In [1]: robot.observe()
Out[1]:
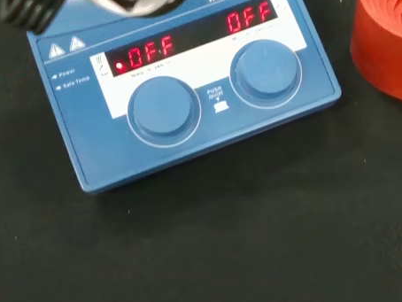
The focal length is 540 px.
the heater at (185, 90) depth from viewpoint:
12.1 in
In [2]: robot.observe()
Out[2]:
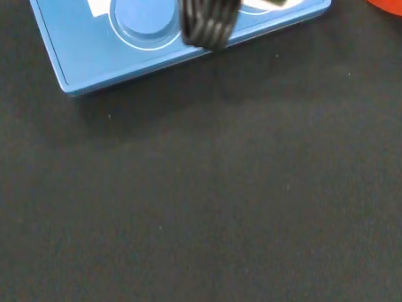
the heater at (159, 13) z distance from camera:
11.6 in
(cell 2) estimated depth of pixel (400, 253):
11.0 in
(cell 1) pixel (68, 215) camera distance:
12.8 in
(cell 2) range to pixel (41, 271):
11.4 in
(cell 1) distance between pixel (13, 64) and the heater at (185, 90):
5.8 in
